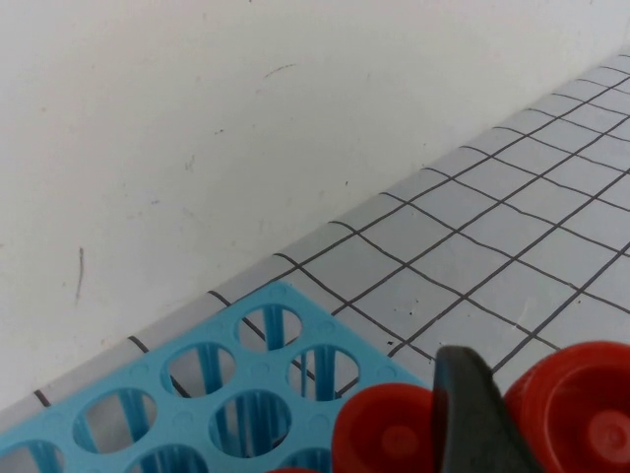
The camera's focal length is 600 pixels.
| closer: the spot at pixel (135, 36) or the spot at pixel (440, 308) | spot at pixel (135, 36) |
| rack pixel | (197, 424) |
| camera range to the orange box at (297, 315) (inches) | not visible |
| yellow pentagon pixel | yellow pentagon not visible |
| greater camera distance (the spot at pixel (560, 309), the spot at pixel (82, 406)) | spot at pixel (560, 309) |
